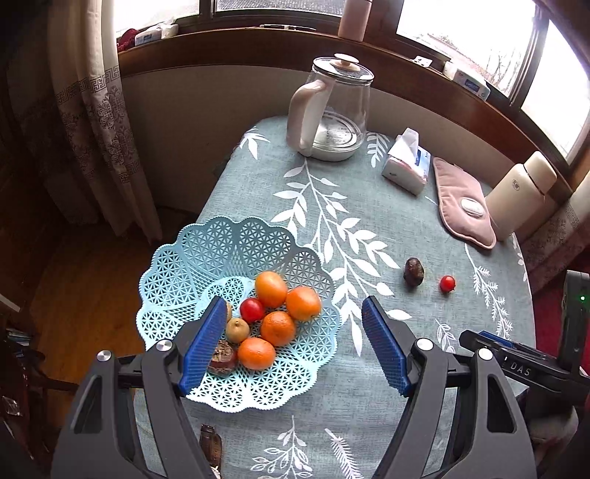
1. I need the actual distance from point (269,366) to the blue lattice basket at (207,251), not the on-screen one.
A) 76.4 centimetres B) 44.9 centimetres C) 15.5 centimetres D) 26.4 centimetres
C) 15.5 centimetres
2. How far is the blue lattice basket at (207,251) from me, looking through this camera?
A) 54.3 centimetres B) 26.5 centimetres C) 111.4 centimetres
B) 26.5 centimetres
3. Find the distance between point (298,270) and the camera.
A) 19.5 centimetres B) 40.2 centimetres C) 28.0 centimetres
C) 28.0 centimetres
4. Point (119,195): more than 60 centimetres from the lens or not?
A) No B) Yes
B) Yes
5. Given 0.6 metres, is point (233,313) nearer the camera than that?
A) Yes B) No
A) Yes
